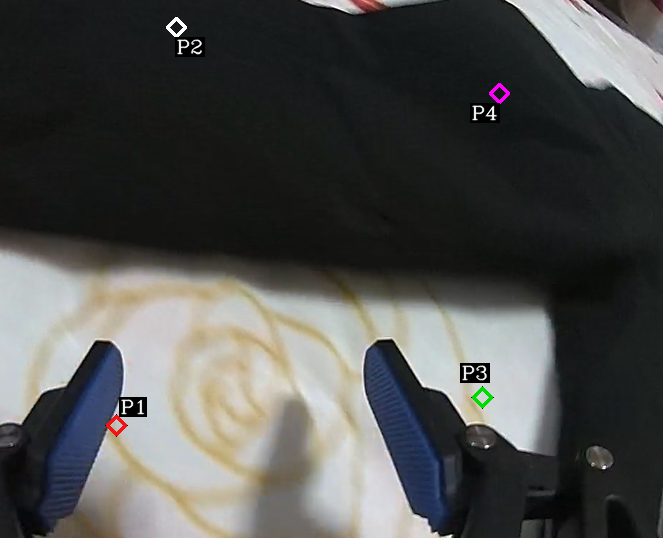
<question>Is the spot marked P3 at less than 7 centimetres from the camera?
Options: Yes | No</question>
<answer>No</answer>
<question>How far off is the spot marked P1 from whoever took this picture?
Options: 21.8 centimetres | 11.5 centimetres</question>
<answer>11.5 centimetres</answer>
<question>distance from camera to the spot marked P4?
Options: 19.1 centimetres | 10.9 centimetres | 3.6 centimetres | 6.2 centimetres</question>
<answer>19.1 centimetres</answer>
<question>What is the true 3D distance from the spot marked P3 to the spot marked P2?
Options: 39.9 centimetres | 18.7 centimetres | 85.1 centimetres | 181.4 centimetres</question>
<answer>18.7 centimetres</answer>
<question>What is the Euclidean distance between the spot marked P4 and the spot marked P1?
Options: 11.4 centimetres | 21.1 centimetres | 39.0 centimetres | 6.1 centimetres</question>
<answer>21.1 centimetres</answer>
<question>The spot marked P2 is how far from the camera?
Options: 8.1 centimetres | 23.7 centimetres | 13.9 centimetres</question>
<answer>13.9 centimetres</answer>
